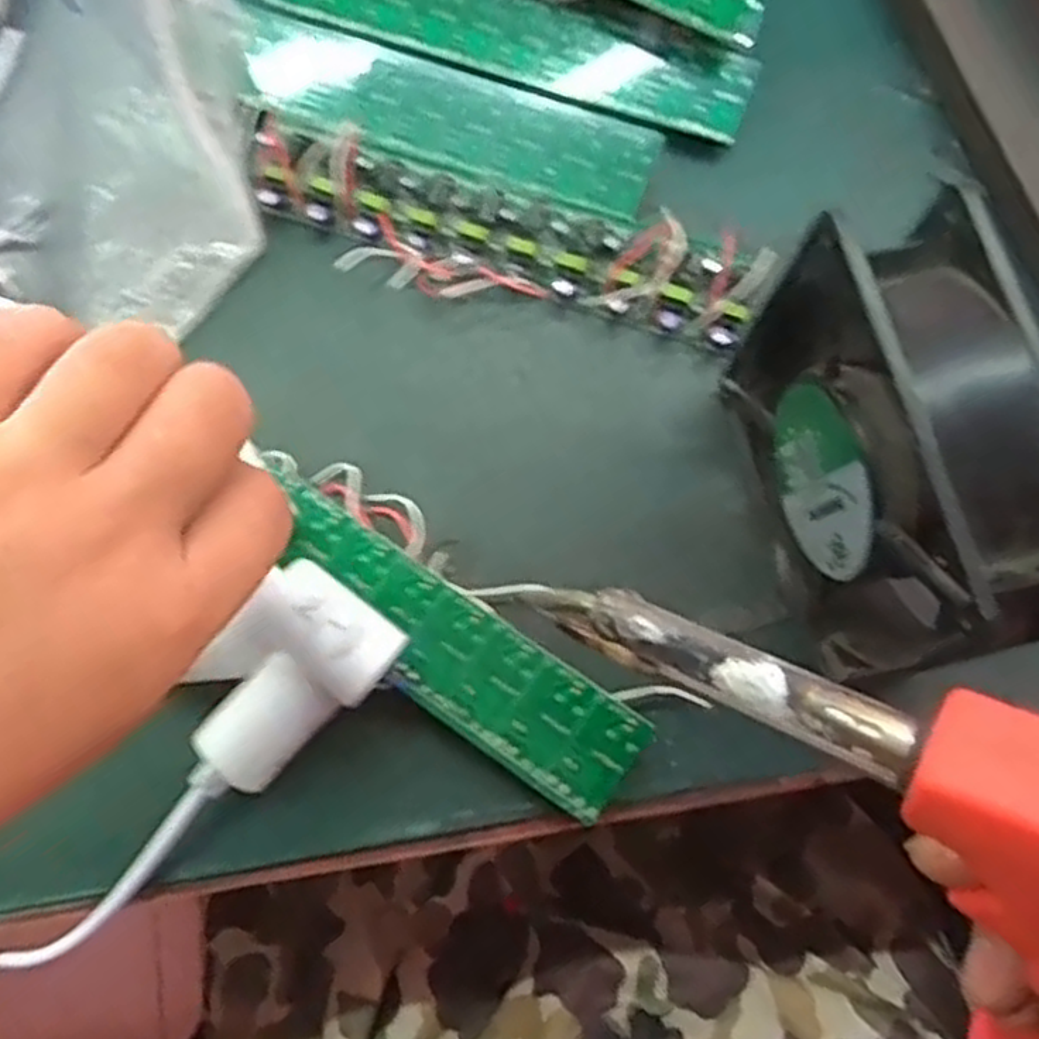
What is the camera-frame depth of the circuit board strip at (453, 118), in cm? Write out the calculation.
Edges: (247, 60), (647, 187)
Real size parallel to the image plane ≈ 16.9 cm
Size in the image = √((647 − 247)² + (187 − 60)²) = 420 px
Focal length ≈ 970 px
Depth = focal length × real size ÷ size in the image = 970 × 16.9 ÷ 420 = 39.0 cm
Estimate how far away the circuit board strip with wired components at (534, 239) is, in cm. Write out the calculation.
Edges: (254, 180), (756, 309)
Real size parallel to the image plane ≈ 20.1 cm
Size in the image = √((756 − 254)² + (309 − 180)²) = 518 px
Depth = focal length × real size ÷ size in the image = 970 × 20.1 ÷ 518 = 37.6 cm
